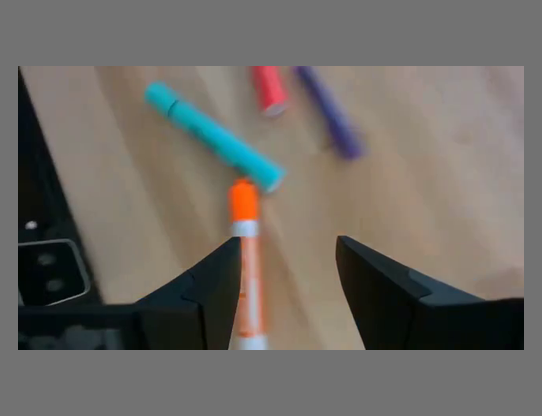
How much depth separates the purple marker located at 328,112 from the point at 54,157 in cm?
2.9 centimetres.
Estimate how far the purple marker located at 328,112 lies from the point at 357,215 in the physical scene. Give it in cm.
7.6 centimetres.
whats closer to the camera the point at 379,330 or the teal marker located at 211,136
The point at 379,330.
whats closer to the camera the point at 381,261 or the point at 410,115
The point at 381,261.
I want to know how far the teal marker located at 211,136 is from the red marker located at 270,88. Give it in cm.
5.2 centimetres.
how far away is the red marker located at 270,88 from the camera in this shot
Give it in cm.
17.7 centimetres.
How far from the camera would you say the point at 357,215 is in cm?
17.8 centimetres.
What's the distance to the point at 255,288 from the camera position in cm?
17.1 centimetres.
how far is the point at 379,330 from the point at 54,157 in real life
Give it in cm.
26.0 centimetres.
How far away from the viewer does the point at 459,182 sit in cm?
17.1 centimetres.
